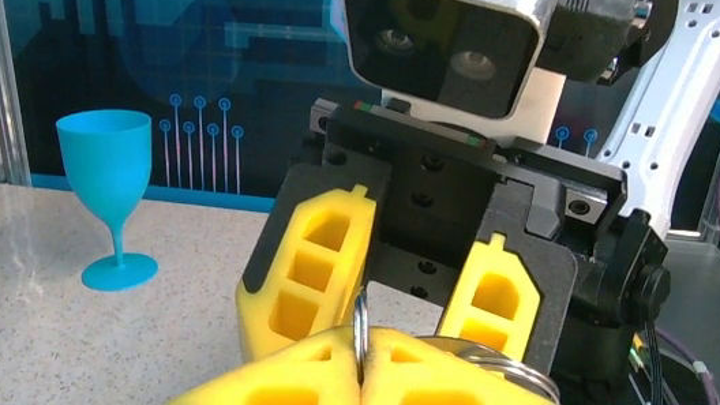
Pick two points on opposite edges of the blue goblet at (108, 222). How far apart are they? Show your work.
Physical span: about 18.3 cm
Endpoints: (103, 109), (111, 290)
Span in pixels = sqrt((111 - 103)^2 + (290 - 109)^2) = 181 px
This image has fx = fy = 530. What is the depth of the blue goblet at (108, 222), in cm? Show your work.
Depth = focal length * physical span / span in pixels = 530 * 18.3 / 181 = 53.6 cm
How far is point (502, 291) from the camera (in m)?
0.132
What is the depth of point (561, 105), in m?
0.692
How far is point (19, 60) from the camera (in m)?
0.775
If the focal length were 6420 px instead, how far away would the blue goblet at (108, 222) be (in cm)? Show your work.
Depth = focal length * physical span / span in pixels = 6420 * 18.3 / 181 = 649.1 cm
